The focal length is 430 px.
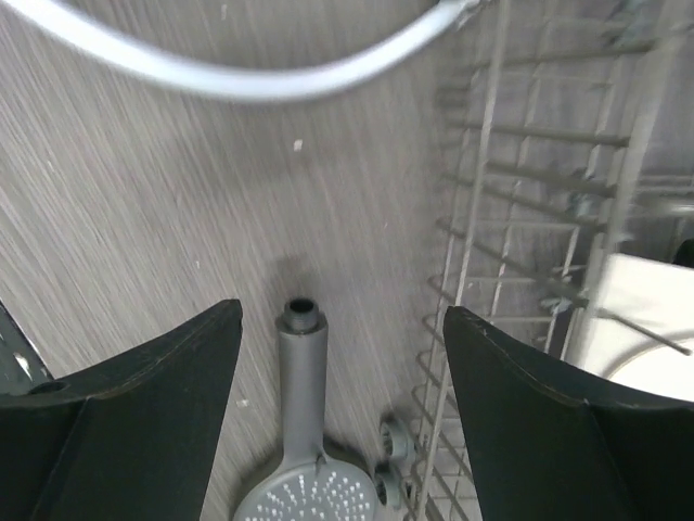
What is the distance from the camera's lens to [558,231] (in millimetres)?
339

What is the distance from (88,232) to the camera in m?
0.24

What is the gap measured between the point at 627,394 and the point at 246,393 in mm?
273

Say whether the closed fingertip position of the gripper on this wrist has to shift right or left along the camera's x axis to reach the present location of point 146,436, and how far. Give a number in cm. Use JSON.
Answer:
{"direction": "left", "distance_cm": 3.6}

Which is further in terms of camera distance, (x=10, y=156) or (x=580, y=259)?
(x=580, y=259)

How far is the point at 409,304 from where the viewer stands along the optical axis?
0.32m

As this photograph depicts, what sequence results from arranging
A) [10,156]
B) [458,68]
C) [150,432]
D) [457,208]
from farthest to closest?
[457,208]
[458,68]
[10,156]
[150,432]

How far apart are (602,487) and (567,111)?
1.023 feet

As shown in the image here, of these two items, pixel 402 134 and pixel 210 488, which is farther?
pixel 210 488

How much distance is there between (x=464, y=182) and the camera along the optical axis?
0.30 metres

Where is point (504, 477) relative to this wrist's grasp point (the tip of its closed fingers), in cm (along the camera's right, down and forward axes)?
(3.6, 2.9, -5.9)

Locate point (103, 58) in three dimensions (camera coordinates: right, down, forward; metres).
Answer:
(-0.108, -0.089, 0.185)

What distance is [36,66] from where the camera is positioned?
0.21 meters

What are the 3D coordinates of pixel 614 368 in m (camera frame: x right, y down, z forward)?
(0.186, 0.076, 0.295)

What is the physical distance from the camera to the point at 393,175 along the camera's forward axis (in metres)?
0.28

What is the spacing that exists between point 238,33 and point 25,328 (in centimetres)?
20.9

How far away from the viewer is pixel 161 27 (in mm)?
220

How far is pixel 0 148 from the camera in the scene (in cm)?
21.6

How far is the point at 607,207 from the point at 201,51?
323mm

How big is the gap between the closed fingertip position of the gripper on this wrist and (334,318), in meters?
0.16

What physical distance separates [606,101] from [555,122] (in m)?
0.05

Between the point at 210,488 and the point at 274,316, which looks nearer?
the point at 274,316

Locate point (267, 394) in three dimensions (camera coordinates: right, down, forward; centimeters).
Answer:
(-5.9, 9.8, 31.0)

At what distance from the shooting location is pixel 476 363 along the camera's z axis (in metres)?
0.11

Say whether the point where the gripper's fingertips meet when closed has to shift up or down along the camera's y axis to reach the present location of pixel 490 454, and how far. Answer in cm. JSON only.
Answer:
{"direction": "down", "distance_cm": 2.8}

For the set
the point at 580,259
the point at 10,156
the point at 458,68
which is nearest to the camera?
the point at 10,156

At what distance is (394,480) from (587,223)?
0.26m
